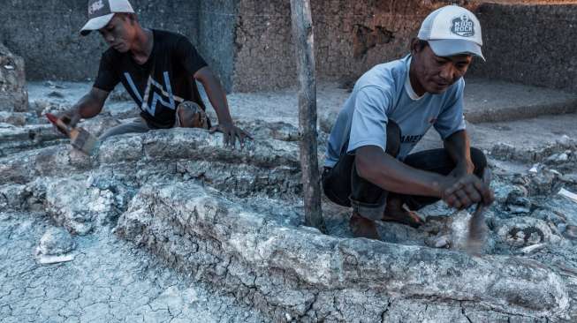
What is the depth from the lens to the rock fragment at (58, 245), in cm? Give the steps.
Opposite edges: (37, 245), (75, 245)
Real size across the line of sight ~ 19.0 cm
Apparent size = 75 - 37 = 38 px
Focal length ~ 500 px
Distance from the camera = focal length * real size / apparent size = 500 * 19.0 / 38 = 250.0 cm
